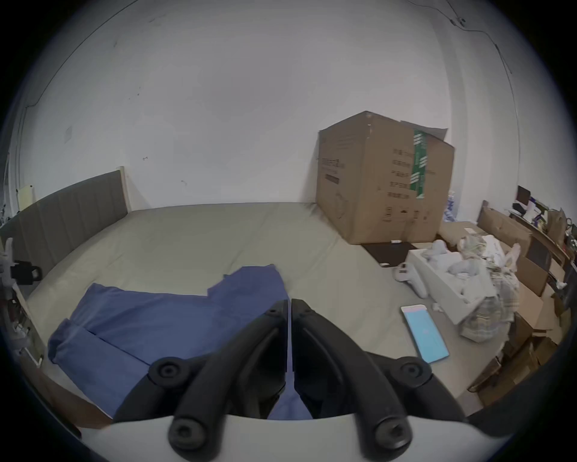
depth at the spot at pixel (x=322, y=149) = 0.973 meters.
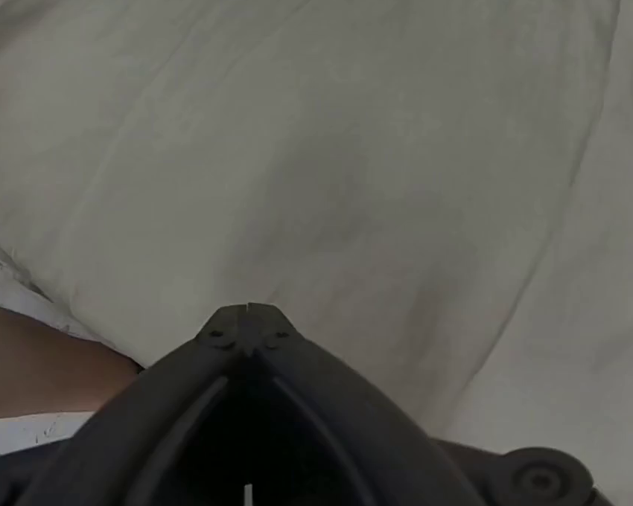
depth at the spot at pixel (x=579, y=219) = 0.196 meters.
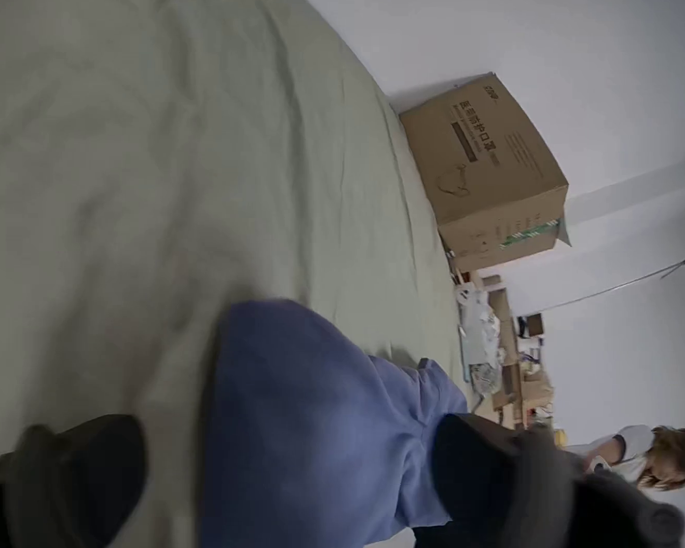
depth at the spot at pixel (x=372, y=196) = 0.404 meters.
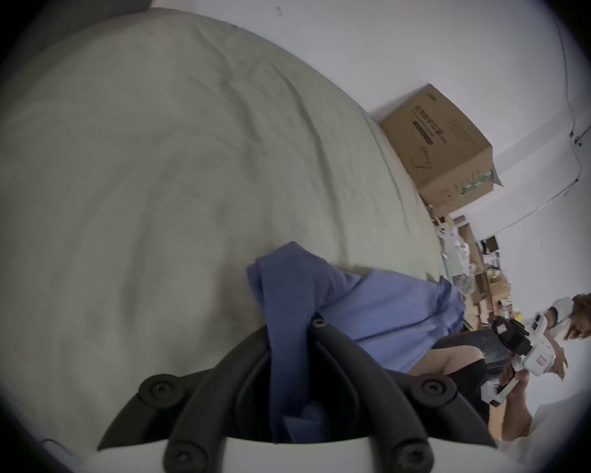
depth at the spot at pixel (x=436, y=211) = 1.026 meters.
